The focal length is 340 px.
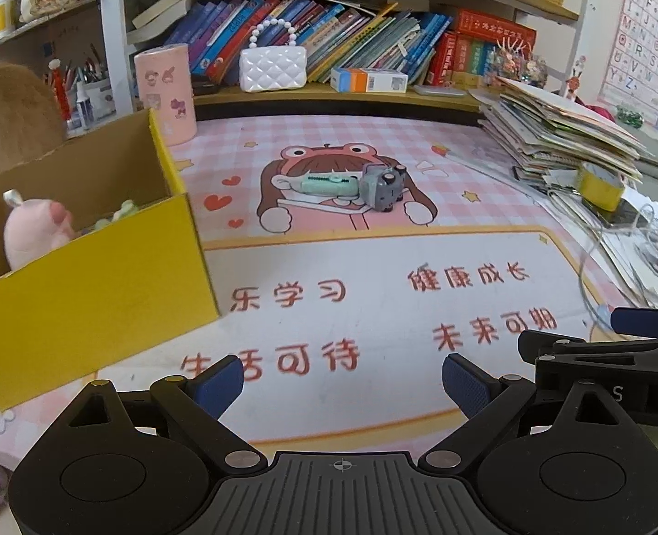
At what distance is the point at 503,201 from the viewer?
421 mm

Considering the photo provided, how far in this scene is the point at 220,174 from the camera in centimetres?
42.5

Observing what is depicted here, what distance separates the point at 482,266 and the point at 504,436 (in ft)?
0.94

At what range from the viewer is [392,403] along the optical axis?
0.22 meters

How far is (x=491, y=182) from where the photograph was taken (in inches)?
17.94

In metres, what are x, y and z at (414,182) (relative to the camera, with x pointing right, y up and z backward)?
(0.112, 0.112, -0.432)

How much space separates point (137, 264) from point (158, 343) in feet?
0.27

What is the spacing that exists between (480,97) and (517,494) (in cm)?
81.0

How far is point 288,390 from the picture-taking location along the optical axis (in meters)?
0.23

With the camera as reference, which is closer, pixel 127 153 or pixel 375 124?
pixel 127 153

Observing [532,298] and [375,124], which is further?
[375,124]

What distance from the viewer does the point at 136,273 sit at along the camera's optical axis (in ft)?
0.63

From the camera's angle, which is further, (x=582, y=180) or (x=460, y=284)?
(x=582, y=180)

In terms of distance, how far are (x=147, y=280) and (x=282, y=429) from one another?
131mm

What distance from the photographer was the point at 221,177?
42.0cm

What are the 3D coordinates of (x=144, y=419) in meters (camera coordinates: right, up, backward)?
(-0.054, -0.043, -0.082)

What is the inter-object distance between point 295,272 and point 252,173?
0.19 m

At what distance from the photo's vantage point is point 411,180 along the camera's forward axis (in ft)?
1.43

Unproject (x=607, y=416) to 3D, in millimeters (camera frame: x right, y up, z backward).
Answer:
(72, -38, -60)

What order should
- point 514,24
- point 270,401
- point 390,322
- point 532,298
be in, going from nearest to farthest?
point 270,401, point 390,322, point 532,298, point 514,24

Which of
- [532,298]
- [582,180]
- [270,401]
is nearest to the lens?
[270,401]

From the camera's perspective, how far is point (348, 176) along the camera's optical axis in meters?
0.43

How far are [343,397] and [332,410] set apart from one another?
0.01 m
